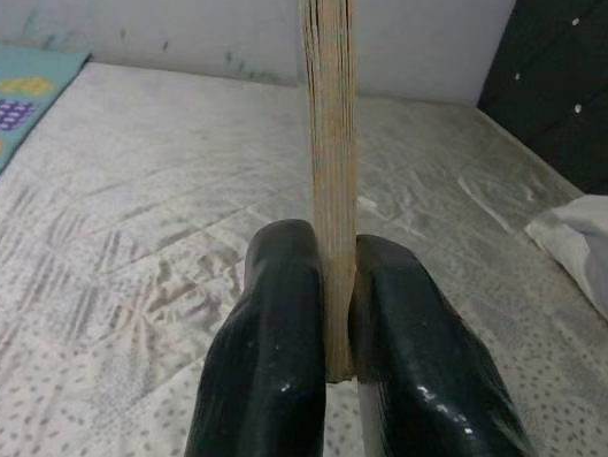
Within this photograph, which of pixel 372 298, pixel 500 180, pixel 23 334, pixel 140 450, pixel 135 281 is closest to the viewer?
pixel 372 298

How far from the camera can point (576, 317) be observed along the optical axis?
731mm

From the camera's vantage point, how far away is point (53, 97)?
1024 mm

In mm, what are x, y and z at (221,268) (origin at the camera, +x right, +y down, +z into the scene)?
(-117, 57, 667)

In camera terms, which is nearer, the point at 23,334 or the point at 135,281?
the point at 23,334

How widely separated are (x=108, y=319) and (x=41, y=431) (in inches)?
5.70

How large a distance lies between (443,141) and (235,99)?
0.559 m

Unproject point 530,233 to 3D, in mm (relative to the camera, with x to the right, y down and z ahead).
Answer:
(437, 9, 901)

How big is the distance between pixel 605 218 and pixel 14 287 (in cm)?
88.8

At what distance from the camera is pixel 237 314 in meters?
0.072

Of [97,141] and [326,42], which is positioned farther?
[97,141]

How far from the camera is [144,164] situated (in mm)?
868

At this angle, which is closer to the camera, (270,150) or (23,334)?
(23,334)

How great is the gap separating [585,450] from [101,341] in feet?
1.834

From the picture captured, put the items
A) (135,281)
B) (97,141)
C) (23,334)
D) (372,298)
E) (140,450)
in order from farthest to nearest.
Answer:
(97,141), (135,281), (23,334), (140,450), (372,298)

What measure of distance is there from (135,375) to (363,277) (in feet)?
1.609

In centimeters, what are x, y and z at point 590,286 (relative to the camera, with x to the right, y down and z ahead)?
(45.9, 9.2, 75.1)

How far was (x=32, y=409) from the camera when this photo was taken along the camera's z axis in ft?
1.493

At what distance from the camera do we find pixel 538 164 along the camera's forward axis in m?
1.213

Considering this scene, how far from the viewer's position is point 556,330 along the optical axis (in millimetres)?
692

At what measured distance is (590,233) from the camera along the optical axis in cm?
77.3

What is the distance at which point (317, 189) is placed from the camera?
0.085 meters

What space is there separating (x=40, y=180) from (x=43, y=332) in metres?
0.342
